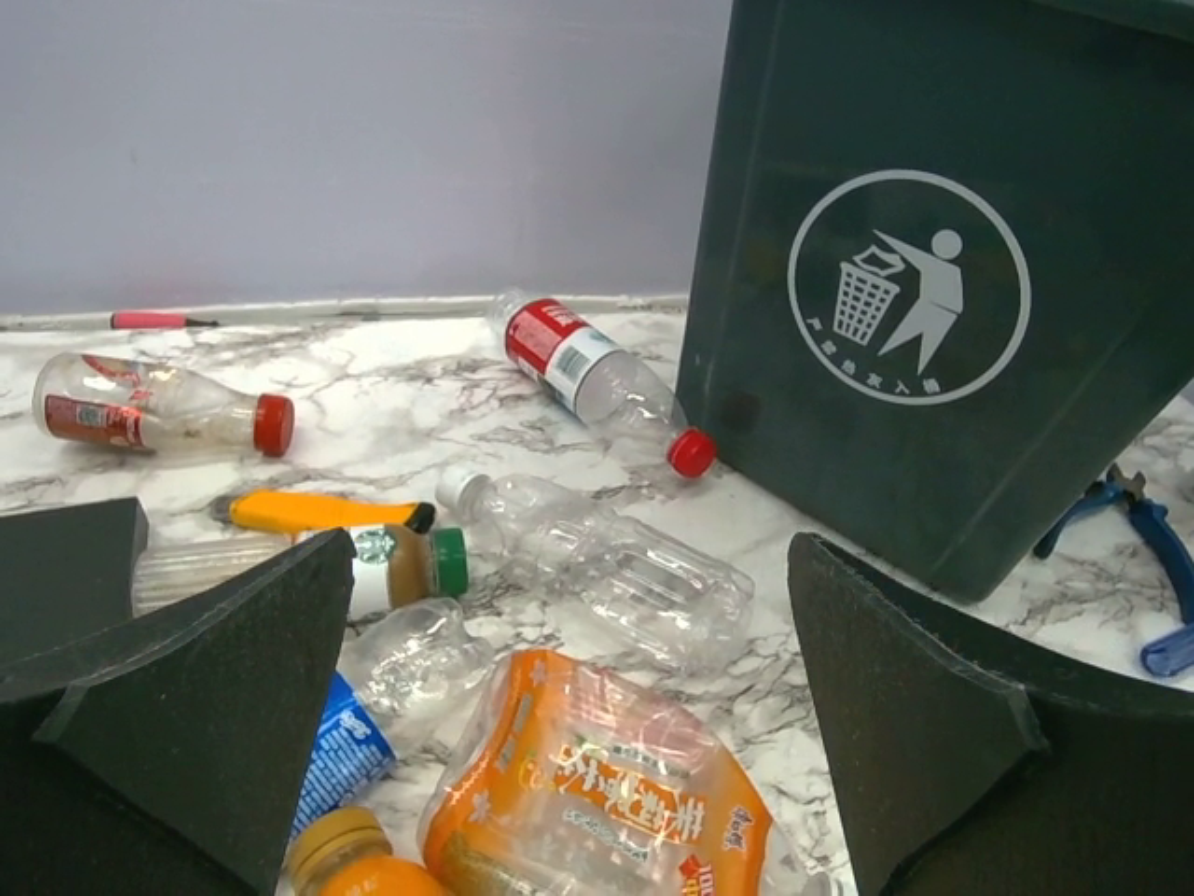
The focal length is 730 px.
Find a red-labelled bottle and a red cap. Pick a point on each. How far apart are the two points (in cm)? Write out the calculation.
Red-labelled bottle: at (122, 402), depth ≈ 46.6 cm
Red cap: at (694, 452), depth ≈ 50.9 cm
Difference in the image plane ≈ 37.5 cm
Depth difference = 50.9 − 46.6 = 4.3 cm
Straight-line distance = √(difference in the image plane² + depth difference²) = √(37.5² + 4.3²) = 37.7 cm
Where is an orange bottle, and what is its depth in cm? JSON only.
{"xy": [342, 857], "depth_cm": 29.7}
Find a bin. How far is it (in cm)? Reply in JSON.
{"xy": [943, 308], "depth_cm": 38.0}
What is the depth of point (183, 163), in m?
0.573
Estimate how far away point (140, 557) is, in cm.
38.0
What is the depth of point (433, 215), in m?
0.652
